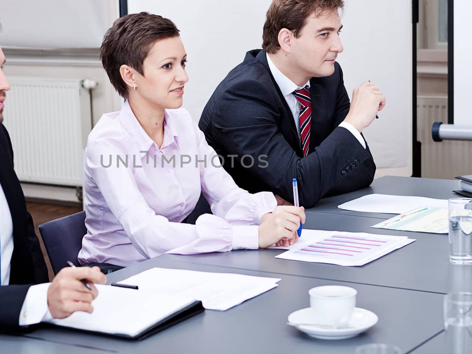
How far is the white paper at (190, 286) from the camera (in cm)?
294.6
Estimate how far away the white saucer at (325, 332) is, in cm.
268.6
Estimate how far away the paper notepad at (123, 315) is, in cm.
276.9
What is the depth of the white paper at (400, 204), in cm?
362.1
